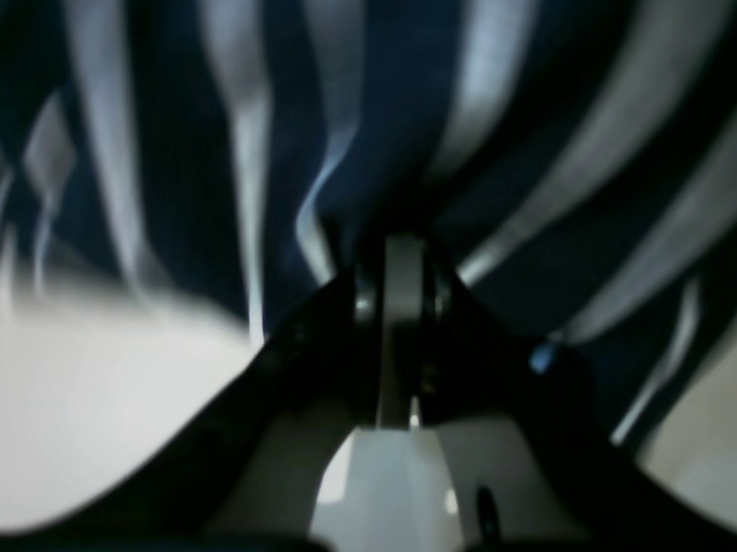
How far would I have to move to get from the surface at (243, 390) to the surface at (112, 463) in a straight line?
1) 25 centimeters
2) 8 centimeters
3) 14 centimeters
4) 45 centimeters
3
Is the surface at (92, 399) or the surface at (716, 482) the nearer one?
1) the surface at (716, 482)
2) the surface at (92, 399)
1
Depth reading at the surface at (703, 444)?
1) 25 centimeters
2) 12 centimeters
2
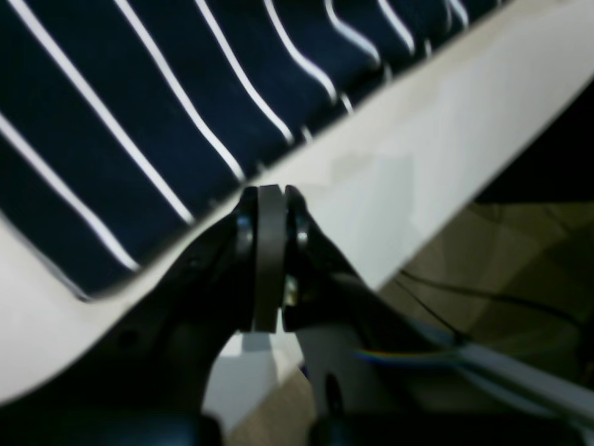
How far would I have to move to get from the surface at (372, 104) to the surface at (365, 329) in a straight line?
1) 8 centimeters
2) 2 centimeters
3) 14 centimeters
4) 4 centimeters
3
Is the surface at (328, 255) or the surface at (365, 329) the nearer one?
1) the surface at (328, 255)
2) the surface at (365, 329)
2
Depth reading at the surface at (394, 362)?
1) 3 centimeters
2) 6 centimeters
2
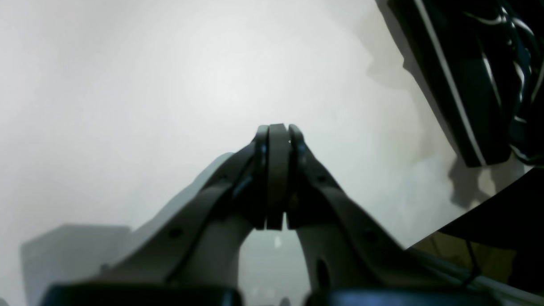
How far would I have to move to get from the surface at (296, 268) to the surface at (193, 32) in a straight line?
1) 16 centimeters
2) 26 centimeters
1
Is the surface at (109, 41) or the surface at (420, 57) the nearer one?
1) the surface at (420, 57)
2) the surface at (109, 41)
2
Depth reading at the surface at (290, 50)?
1) 16 centimeters
2) 9 centimeters
1
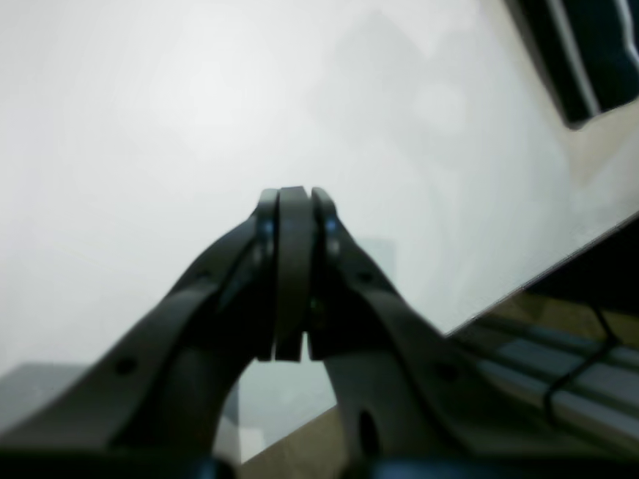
How far would I have to move to get from the surface at (427, 169) to the surface at (77, 6) in a straight line?
1) 16 centimeters
2) 8 centimeters
3) 35 centimeters
1
Is the surface at (77, 6) or the surface at (357, 379) the nearer one?
1) the surface at (77, 6)
2) the surface at (357, 379)
2
Depth reading at the surface at (427, 169)?
1) 10 centimeters
2) 40 centimeters
3) 20 centimeters
4) 80 centimeters
3
